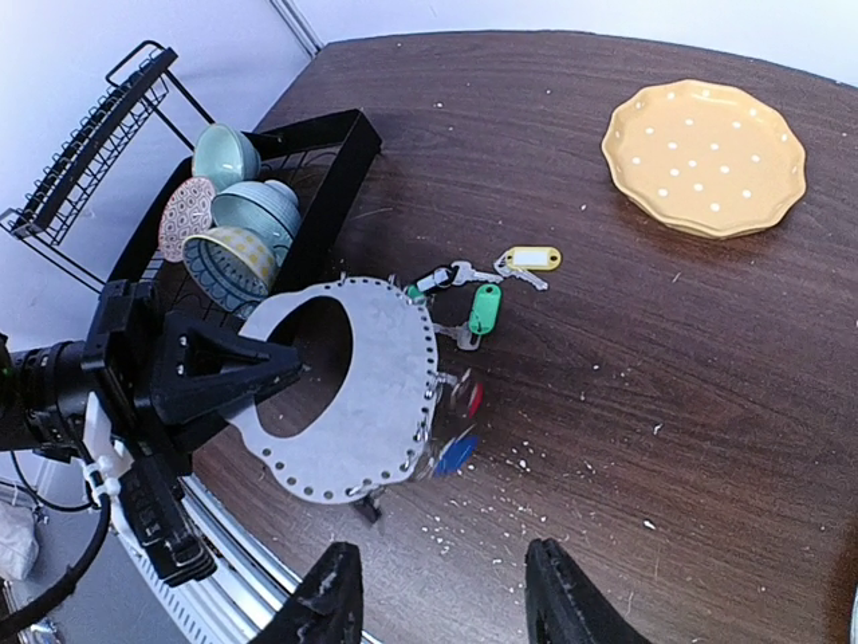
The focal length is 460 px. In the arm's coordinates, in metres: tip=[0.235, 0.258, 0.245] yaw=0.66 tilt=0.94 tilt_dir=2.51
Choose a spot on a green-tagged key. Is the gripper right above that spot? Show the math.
Green-tagged key: at (487, 301)
Going straight down, the gripper lands at: (561, 539)
Gap right in the image: about -0.043 m
Gap up in the image: about 0.196 m
Image right, in the arm's axes = (cos(yaw), sin(yaw)) = (cos(0.66), sin(0.66)) = (0.790, 0.613)
Image up, in the arm's axes = (-sin(yaw), cos(yaw)) = (-0.613, 0.790)
Move = gap right * image right + gap up * image up = -0.043 * (0.790, 0.613) + 0.196 * (-0.613, 0.790) = (-0.154, 0.128) m
Goal = tip + move = (0.235, 0.258) + (-0.154, 0.128) = (0.081, 0.386) m
Distance to move = sqrt((-0.154)^2 + 0.128^2) = 0.200 m
Lined up (within 0.02 m)? 0.200 >= 0.02, so no
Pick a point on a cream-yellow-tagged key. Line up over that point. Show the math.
Cream-yellow-tagged key: at (523, 258)
Going straight down, the gripper lands at: (561, 539)
Gap right in the image: about -0.007 m
Gap up in the image: about 0.232 m
Image right, in the arm's axes = (cos(yaw), sin(yaw)) = (cos(0.66), sin(0.66)) = (0.790, 0.613)
Image up, in the arm's axes = (-sin(yaw), cos(yaw)) = (-0.613, 0.790)
Move = gap right * image right + gap up * image up = -0.007 * (0.790, 0.613) + 0.232 * (-0.613, 0.790) = (-0.148, 0.179) m
Goal = tip + move = (0.235, 0.258) + (-0.148, 0.179) = (0.087, 0.437) m
Distance to move = sqrt((-0.148)^2 + 0.179^2) = 0.232 m
Lined up already (within 0.02 m)? 0.232 >= 0.02, so no
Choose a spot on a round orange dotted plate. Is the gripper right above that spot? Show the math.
Round orange dotted plate: at (711, 160)
Going straight down, the gripper lands at: (561, 539)
Gap right in the image: about 0.187 m
Gap up in the image: about 0.293 m
Image right, in the arm's axes = (cos(yaw), sin(yaw)) = (cos(0.66), sin(0.66)) = (0.790, 0.613)
Image up, in the arm's axes = (-sin(yaw), cos(yaw)) = (-0.613, 0.790)
Move = gap right * image right + gap up * image up = 0.187 * (0.790, 0.613) + 0.293 * (-0.613, 0.790) = (-0.032, 0.346) m
Goal = tip + move = (0.235, 0.258) + (-0.032, 0.346) = (0.203, 0.604) m
Distance to move = sqrt((-0.032)^2 + 0.346^2) = 0.347 m
Lined up (within 0.02 m)? 0.347 >= 0.02, so no
